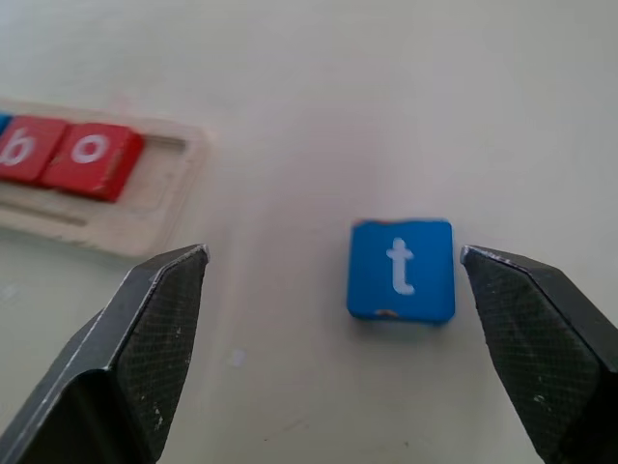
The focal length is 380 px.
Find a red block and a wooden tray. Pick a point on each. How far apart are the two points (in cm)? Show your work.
Red block: pixel (95, 159), depth: about 15.3 cm
Wooden tray: pixel (131, 227), depth: about 14.6 cm
Gap in the image plane: about 3.3 cm
Depth gap = 15.3 - 14.6 = 0.7 cm
Straight-line distance = sqrt(gap in the image plane^2 + depth gap^2) = sqrt(3.3^2 + 0.7^2) = 3.4 cm
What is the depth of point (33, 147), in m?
0.162
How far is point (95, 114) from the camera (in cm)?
17.2
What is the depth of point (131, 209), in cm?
15.0
